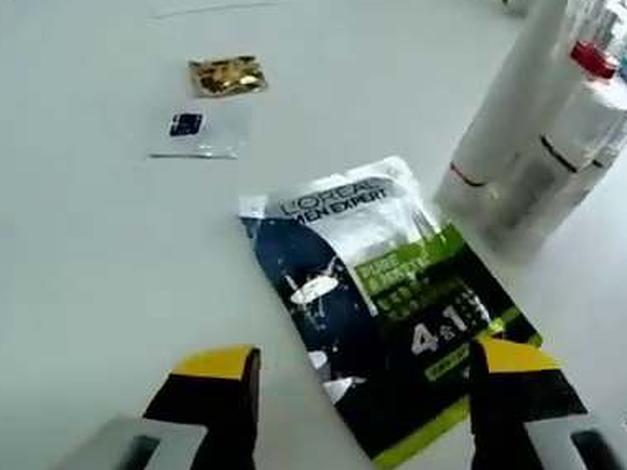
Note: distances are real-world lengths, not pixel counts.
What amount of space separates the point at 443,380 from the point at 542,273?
0.11 metres

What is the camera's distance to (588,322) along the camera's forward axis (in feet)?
0.57

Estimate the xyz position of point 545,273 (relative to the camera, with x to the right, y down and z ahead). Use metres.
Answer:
(0.152, 0.031, 0.195)

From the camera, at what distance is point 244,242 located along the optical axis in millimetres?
185

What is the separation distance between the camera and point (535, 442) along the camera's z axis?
47 mm

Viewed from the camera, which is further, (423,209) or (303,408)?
(423,209)

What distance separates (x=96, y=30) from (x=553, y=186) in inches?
18.72

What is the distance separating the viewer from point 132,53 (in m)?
0.28

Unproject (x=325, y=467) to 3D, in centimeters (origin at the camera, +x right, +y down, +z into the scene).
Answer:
(0.1, 10.2, 12.7)

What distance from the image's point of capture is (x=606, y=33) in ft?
0.38

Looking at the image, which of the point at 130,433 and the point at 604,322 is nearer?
the point at 130,433

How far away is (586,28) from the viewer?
0.12 meters

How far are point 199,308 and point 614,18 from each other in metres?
0.27

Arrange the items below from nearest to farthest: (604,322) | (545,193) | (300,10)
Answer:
(545,193), (604,322), (300,10)

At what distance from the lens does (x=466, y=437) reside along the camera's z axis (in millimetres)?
136

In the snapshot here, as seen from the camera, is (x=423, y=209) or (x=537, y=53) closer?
(x=537, y=53)

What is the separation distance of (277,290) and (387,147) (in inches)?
5.43

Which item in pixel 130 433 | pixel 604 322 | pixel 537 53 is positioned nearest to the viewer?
pixel 130 433

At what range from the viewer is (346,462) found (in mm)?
129

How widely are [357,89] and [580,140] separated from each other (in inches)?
7.90

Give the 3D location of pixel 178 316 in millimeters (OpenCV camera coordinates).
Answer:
(-66, 41, 158)

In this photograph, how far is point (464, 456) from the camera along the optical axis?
13.1 centimetres

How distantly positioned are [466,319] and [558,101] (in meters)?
0.12
